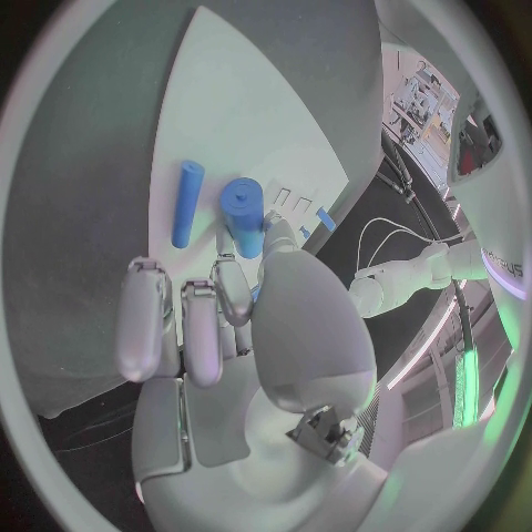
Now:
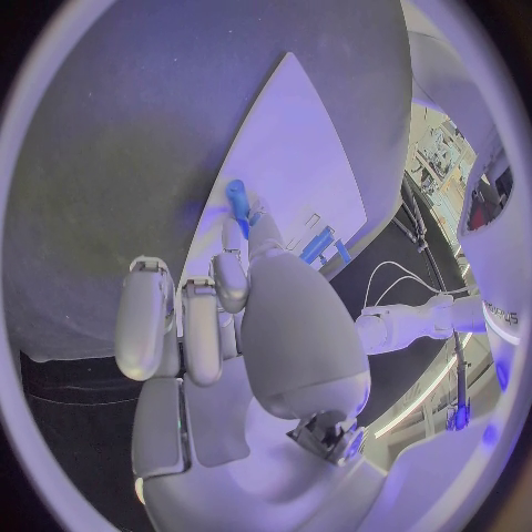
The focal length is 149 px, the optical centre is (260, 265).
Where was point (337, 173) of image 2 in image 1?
[303, 136]
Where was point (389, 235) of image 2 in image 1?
[374, 191]
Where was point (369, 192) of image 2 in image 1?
[346, 151]
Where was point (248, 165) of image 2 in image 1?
[183, 157]
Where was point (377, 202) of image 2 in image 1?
[356, 160]
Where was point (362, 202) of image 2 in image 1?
[340, 163]
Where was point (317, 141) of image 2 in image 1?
[268, 102]
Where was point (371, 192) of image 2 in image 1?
[349, 150]
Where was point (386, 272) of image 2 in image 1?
[375, 229]
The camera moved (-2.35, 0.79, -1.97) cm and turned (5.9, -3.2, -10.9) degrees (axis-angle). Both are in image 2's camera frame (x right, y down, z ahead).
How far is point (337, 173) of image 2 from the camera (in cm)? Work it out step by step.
Same point in image 1: (303, 136)
Lens distortion: too large to triangulate
Depth by eye ≈ 15.2 cm
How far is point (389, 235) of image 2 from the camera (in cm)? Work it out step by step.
Same point in image 1: (374, 191)
Lens distortion: too large to triangulate
Depth by eye ≈ 61.3 cm
